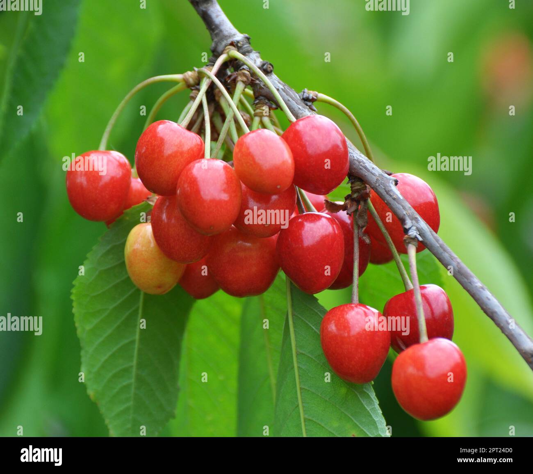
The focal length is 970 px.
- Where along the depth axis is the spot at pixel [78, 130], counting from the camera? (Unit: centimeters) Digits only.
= 41.4
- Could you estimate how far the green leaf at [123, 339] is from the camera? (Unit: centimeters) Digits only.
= 33.8
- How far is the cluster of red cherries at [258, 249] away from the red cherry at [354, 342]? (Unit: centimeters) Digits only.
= 4.1
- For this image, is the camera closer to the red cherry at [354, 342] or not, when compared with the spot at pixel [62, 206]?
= Yes.
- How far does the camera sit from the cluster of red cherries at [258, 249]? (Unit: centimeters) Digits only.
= 29.3
